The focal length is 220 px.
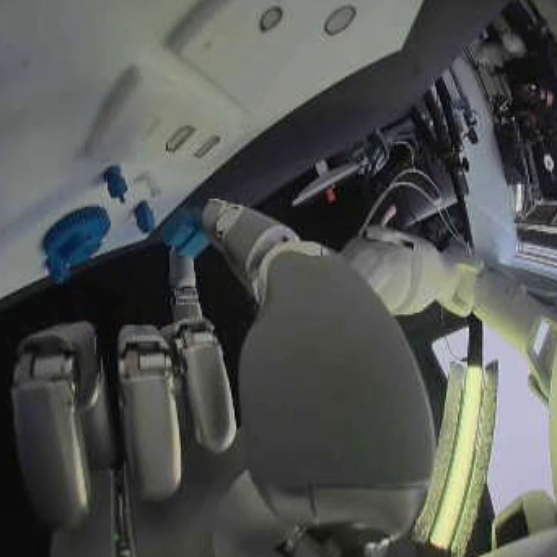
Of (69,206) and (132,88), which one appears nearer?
(132,88)

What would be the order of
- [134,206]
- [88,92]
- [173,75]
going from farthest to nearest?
[134,206] > [173,75] > [88,92]

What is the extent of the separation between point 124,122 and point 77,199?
69mm

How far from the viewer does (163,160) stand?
13.8 cm

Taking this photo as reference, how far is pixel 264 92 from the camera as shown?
14.2 cm

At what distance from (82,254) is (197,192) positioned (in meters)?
0.169

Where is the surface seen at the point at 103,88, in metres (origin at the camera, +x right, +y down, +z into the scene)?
(-0.071, -0.070, 0.062)

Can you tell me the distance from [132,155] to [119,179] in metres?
0.018

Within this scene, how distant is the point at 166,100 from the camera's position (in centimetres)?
9.1

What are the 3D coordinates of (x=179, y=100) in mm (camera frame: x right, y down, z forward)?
(-50, -81, 98)

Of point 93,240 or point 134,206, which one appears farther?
point 134,206

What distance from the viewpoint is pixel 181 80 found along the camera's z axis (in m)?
0.088

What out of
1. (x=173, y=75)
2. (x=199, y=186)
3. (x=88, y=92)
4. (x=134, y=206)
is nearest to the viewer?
(x=88, y=92)

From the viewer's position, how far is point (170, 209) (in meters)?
0.255

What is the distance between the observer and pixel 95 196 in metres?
0.119

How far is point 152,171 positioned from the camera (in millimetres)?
151

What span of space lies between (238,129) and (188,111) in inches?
2.81

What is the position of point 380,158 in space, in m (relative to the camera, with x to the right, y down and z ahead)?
(0.590, -0.543, 1.138)

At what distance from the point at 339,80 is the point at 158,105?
17.6 centimetres

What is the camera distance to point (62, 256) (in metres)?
0.116

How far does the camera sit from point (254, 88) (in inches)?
5.14

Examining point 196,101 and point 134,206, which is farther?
point 134,206
